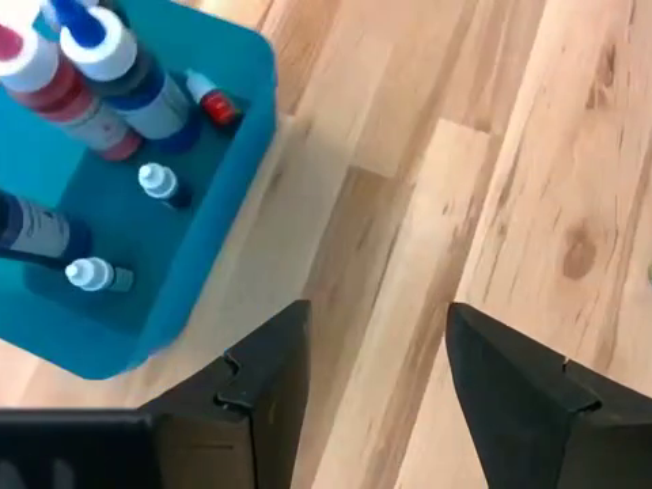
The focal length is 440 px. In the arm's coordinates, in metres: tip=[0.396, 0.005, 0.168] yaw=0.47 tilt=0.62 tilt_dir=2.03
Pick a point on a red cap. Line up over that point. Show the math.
Red cap: pixel (0, 41)
Where the gripper would land: (362, 351)
Offset right in the image: about -0.152 m
Offset up in the image: about 0.119 m
Image right, in the arm's axes = (cos(yaw), sin(yaw)) = (cos(0.47), sin(0.47)) = (0.892, 0.453)
Image up, in the arm's axes = (-sin(yaw), cos(yaw)) = (-0.453, 0.892)
Move = offset right * image right + offset up * image up = -0.152 * (0.892, 0.453) + 0.119 * (-0.453, 0.892) = (-0.189, 0.037) m
New position = tip + move = (0.396, 0.005) + (-0.189, 0.037) = (0.207, 0.042) m
Length of the move = sqrt((-0.189)^2 + 0.037^2) = 0.193 m
Lined up before the move (within 0.02 m)? 0.193 >= 0.02, so no
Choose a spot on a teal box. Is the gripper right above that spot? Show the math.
Teal box: pixel (88, 319)
Where the gripper would land: (362, 351)
Offset right in the image: about -0.165 m
Offset up in the image: about 0.018 m
Image right, in the arm's axes = (cos(yaw), sin(yaw)) = (cos(0.47), sin(0.47)) = (0.892, 0.453)
Image up, in the arm's axes = (-sin(yaw), cos(yaw)) = (-0.453, 0.892)
Move = offset right * image right + offset up * image up = -0.165 * (0.892, 0.453) + 0.018 * (-0.453, 0.892) = (-0.155, -0.059) m
New position = tip + move = (0.396, 0.005) + (-0.155, -0.059) = (0.241, -0.054) m
Length of the move = sqrt((-0.155)^2 + (-0.059)^2) = 0.166 m
Lined up (within 0.02 m)? 0.166 >= 0.02, so no
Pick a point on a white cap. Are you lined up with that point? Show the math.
White cap: pixel (88, 270)
Where the gripper would land: (362, 351)
Offset right in the image: about -0.146 m
Offset up in the image: about 0.039 m
Image right, in the arm's axes = (cos(yaw), sin(yaw)) = (cos(0.47), sin(0.47)) = (0.892, 0.453)
Image up, in the arm's axes = (-sin(yaw), cos(yaw)) = (-0.453, 0.892)
Move = offset right * image right + offset up * image up = -0.146 * (0.892, 0.453) + 0.039 * (-0.453, 0.892) = (-0.148, -0.031) m
New position = tip + move = (0.396, 0.005) + (-0.148, -0.031) = (0.248, -0.026) m
Length of the move = sqrt((-0.148)^2 + (-0.031)^2) = 0.151 m
Lined up (within 0.02 m)? 0.151 >= 0.02, so no
